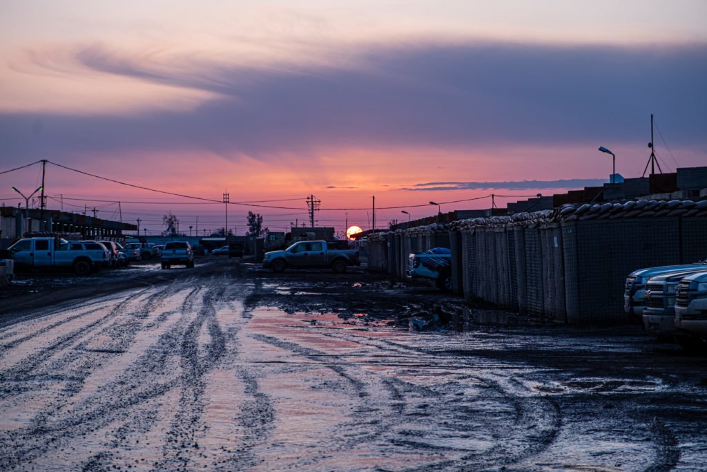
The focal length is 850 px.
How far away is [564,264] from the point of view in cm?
1892

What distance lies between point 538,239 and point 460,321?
300 centimetres

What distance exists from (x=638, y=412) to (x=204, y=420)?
13.5ft

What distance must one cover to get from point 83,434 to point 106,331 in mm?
9519

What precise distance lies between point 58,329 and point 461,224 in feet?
50.2

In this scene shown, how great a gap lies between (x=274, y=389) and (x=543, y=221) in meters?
12.0

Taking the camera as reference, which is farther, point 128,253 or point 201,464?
point 128,253

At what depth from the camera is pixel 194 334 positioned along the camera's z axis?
15.9m

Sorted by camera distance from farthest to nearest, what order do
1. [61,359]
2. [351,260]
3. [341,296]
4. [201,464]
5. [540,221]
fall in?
[351,260], [341,296], [540,221], [61,359], [201,464]

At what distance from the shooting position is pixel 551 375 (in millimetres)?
10594

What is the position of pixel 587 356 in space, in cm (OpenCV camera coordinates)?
(345, 178, 1252)

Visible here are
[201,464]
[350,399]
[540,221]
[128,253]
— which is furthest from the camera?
[128,253]

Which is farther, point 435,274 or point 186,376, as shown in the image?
point 435,274

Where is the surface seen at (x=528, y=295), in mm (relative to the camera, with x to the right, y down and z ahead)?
(4496, 1525, 21859)

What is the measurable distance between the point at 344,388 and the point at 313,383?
1.58 ft

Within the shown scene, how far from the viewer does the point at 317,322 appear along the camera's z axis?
62.6 ft

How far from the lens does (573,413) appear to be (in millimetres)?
8156

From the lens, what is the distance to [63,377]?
1051 centimetres

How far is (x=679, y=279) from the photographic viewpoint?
13281mm

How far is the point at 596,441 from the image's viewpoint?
695 centimetres

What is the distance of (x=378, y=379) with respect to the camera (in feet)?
33.9

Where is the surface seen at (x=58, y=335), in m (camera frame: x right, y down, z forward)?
(-5.45, 1.84, 15.71)

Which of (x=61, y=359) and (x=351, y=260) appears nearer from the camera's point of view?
(x=61, y=359)
